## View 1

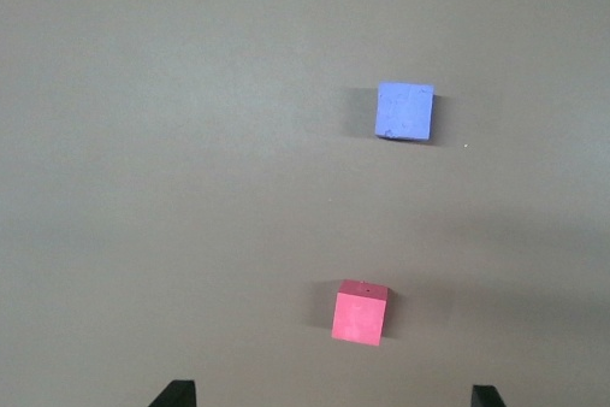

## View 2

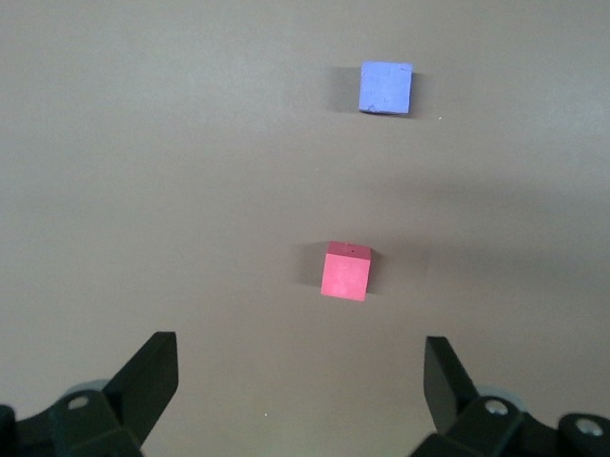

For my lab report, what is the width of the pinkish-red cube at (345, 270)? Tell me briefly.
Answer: Around 2.4 inches across.
